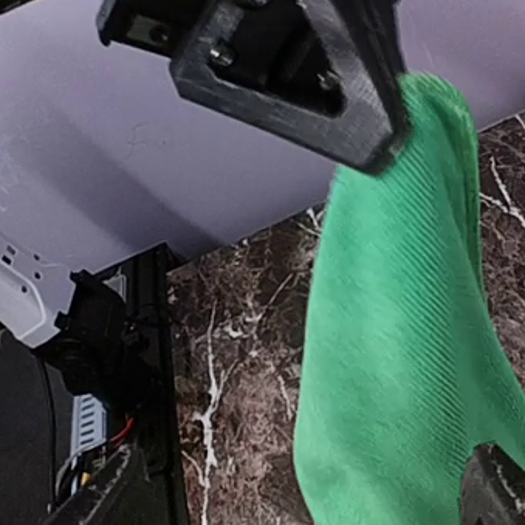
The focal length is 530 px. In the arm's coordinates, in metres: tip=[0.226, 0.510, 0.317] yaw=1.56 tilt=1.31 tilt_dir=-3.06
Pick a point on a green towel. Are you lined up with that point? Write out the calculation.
Green towel: at (408, 386)
Going straight down, the gripper lands: below the image
Offset right in the image ≈ 0.019 m
Offset up in the image ≈ 0.029 m
Image right, in the arm's axes = (cos(yaw), sin(yaw)) = (cos(1.56), sin(1.56)) = (0.011, 1.000)
Image up, in the arm's axes = (-sin(yaw), cos(yaw)) = (-1.000, 0.011)
Move = offset right × image right + offset up × image up = 0.019 × (0.011, 1.000) + 0.029 × (-1.000, 0.011) = (-0.029, 0.019) m
New position = tip + move = (0.226, 0.510) + (-0.029, 0.019) = (0.197, 0.529) m
Distance to move = √((-0.029)² + 0.019²) = 0.035 m
Lined up (within 0.02 m)? 0.035 ≥ 0.02, so no
